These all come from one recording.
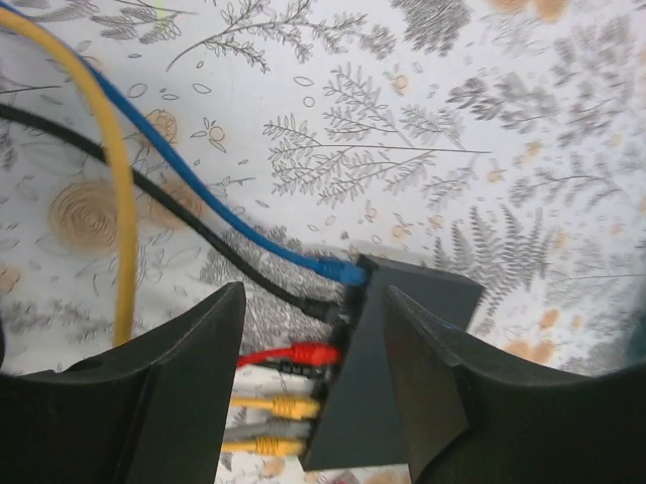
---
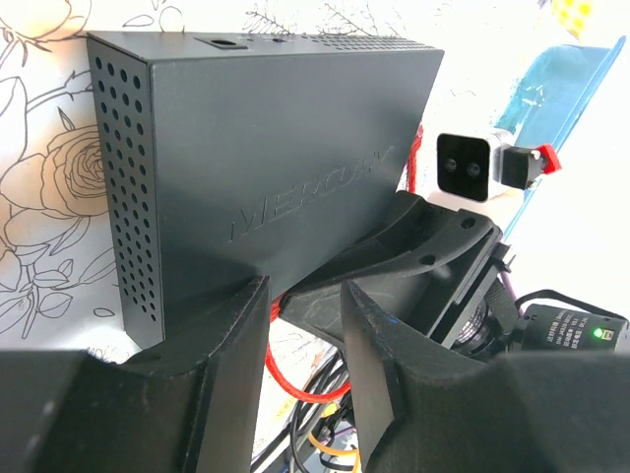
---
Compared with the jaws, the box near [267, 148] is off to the left.
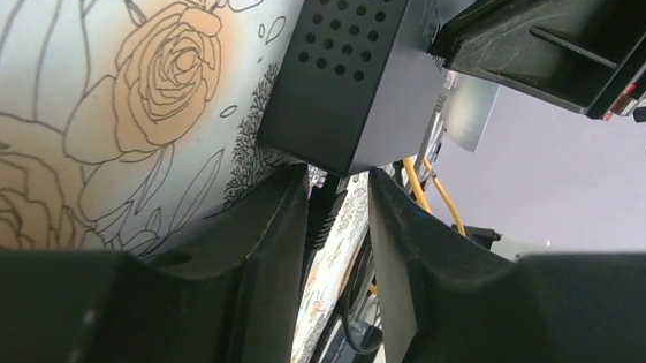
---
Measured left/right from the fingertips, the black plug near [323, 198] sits 0.4 cm to the left.
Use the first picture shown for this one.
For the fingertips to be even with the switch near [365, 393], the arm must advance 1.5 cm.
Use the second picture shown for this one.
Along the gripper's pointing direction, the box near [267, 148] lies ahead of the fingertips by 1.0 cm.
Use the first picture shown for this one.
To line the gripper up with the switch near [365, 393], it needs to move 3.7 cm to the right.
